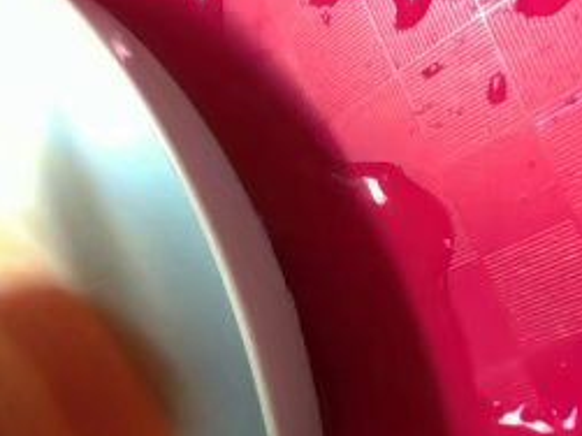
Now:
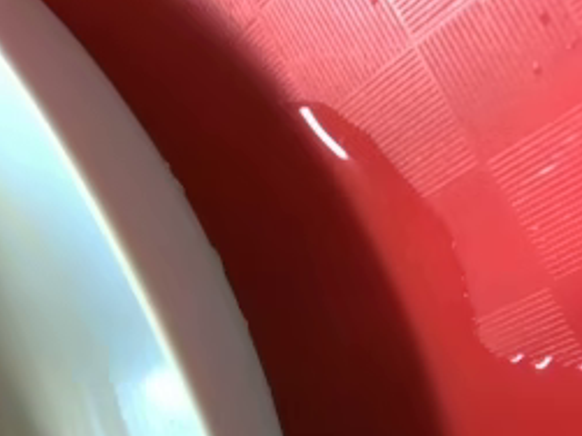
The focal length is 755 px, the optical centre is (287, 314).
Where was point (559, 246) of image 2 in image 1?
[530, 326]
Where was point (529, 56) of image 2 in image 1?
[519, 188]
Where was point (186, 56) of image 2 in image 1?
[268, 146]
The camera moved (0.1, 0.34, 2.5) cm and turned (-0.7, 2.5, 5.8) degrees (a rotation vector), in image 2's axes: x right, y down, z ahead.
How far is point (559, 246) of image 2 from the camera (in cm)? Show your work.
Match in image 1: (530, 326)
Lens distortion: small
Without the rotation = (530, 326) rotated by (0.7, -2.5, -5.8) degrees = (494, 294)
Parallax in x = 494 - 559 = -65 px
Pixels from centre = 494 - 287 = 207 px
Depth = (focal length * move right - pixels from centre * move ahead) / parallax = (755 * 0.1 - 207 * 2.5) / (-65) = (75.5 - 517.5) / (-65) = -442 / (-65) = 6.8 cm
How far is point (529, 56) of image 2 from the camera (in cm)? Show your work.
Match in image 1: (519, 188)
Lens distortion: small
Without the rotation = (519, 188) rotated by (0.7, -2.5, -5.8) degrees = (470, 159)
Parallax in y = 159 - 56 = 103 px
Pixels from centre = 159 - 314 = -155 px
Depth = (focal length * move down - pixels from centre * move ahead) / parallax = (755 * 0.34 - (-155) * 2.5) / 103 = (256.7 - (-387.5)) / 103 = 644.2 / 103 = 6.3 cm
